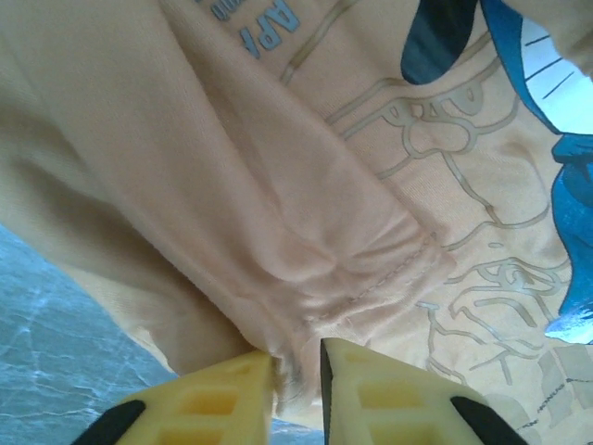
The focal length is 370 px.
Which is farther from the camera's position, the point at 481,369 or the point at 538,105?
the point at 481,369

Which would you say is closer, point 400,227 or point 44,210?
point 44,210

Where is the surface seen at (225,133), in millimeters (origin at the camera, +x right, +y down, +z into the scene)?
(-16, -22, 87)

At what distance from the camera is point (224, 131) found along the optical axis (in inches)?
3.42

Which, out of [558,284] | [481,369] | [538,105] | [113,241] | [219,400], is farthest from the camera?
[481,369]

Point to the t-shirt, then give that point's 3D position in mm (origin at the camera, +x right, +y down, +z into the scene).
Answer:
(306, 269), at (4, 14, 109)

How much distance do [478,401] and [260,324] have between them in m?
0.05

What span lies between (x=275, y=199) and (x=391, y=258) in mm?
45

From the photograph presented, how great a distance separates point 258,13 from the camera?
0.08 meters

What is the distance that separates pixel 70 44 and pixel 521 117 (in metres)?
0.12

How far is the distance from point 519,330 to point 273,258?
0.14m

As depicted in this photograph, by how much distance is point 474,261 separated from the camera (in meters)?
0.14

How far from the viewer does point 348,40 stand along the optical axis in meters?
0.09

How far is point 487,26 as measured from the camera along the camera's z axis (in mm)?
98

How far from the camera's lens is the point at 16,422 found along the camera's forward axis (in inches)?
4.65

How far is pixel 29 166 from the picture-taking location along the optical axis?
8.6cm

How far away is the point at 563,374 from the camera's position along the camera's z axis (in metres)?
0.20

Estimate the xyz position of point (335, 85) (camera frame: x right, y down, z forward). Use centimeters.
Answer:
(1.2, -3.7, 9.7)
